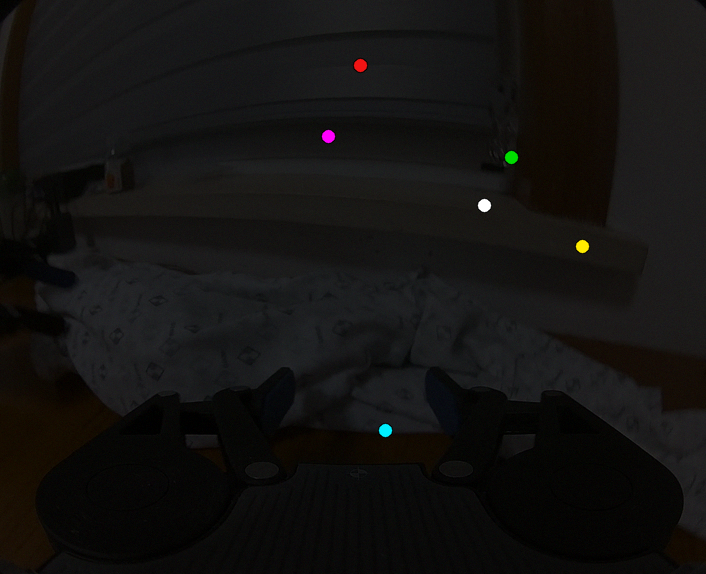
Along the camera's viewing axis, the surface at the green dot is 26 cm out.
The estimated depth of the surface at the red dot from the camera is 28 cm.
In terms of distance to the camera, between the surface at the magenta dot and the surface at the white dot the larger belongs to the surface at the magenta dot.
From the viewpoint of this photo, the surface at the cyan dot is 18 cm away.
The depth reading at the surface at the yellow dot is 21 cm.
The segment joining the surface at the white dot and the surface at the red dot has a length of 20 cm.
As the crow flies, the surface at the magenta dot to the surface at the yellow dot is 28 cm.
